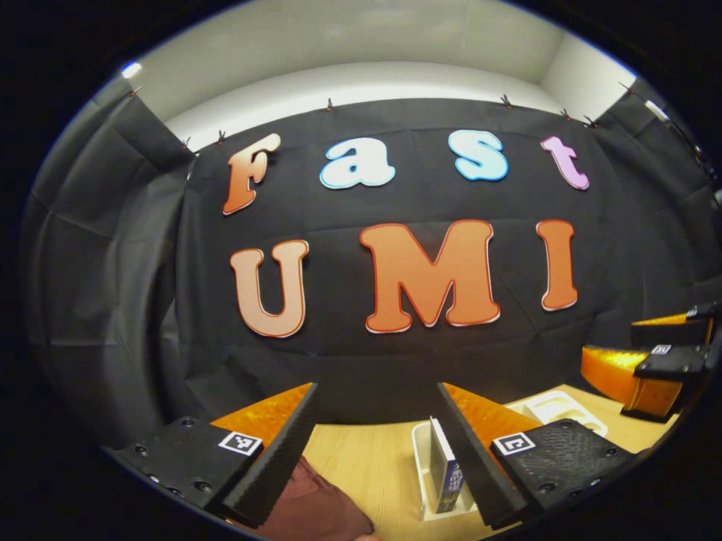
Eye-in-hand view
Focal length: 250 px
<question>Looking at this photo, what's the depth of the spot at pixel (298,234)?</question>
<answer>Approximately 68.7 cm.</answer>
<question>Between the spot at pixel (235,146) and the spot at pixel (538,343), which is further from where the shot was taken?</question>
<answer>The spot at pixel (235,146).</answer>
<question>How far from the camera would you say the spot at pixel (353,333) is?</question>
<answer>Approximately 65.1 cm.</answer>
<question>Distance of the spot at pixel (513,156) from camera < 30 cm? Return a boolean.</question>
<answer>False</answer>
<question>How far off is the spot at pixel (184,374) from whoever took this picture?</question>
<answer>Approximately 62.2 cm.</answer>
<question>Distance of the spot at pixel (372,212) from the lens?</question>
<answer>Approximately 66.6 cm.</answer>
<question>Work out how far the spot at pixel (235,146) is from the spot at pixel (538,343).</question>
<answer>Approximately 136.6 cm.</answer>
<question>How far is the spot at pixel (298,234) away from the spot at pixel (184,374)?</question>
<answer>Approximately 71.9 cm.</answer>
